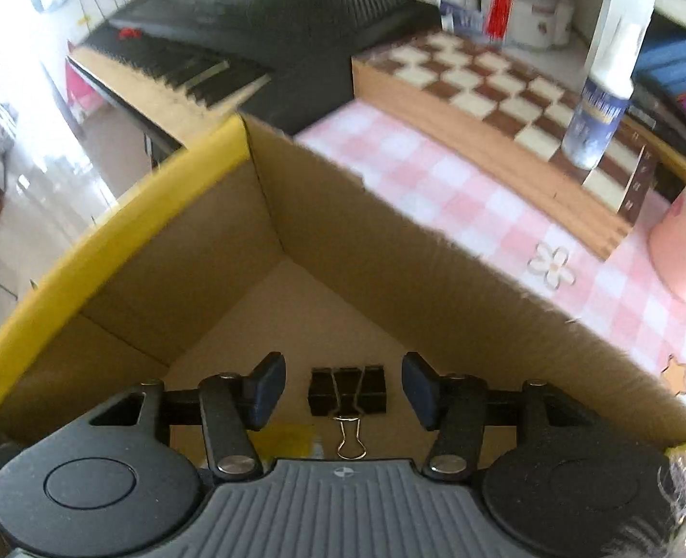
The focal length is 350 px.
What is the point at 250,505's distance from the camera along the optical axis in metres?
0.05

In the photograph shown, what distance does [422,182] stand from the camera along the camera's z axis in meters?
0.27

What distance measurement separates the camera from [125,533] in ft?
0.12

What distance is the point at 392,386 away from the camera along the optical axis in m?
0.20

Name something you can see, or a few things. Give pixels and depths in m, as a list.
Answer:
- pink-checked counter (475, 185): 0.265 m
- open cardboard box (307, 224): 0.175 m
- binder clip (348, 390): 0.187 m

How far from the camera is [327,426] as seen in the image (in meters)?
0.19

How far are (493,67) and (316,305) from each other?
0.923ft

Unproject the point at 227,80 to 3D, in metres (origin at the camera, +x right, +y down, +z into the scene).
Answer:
(-0.132, -0.225, 0.350)

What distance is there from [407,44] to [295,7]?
189 millimetres

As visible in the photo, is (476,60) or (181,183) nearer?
(181,183)

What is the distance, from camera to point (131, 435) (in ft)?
0.19

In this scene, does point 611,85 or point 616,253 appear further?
point 616,253

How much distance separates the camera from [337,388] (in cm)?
18.9

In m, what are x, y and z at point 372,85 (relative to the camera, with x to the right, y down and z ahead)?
(0.028, -0.182, 0.304)

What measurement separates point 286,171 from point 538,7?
0.46 m

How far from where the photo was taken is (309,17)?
36.0 cm

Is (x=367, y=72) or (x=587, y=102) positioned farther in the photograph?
(x=367, y=72)

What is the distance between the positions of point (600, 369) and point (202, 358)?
0.694ft
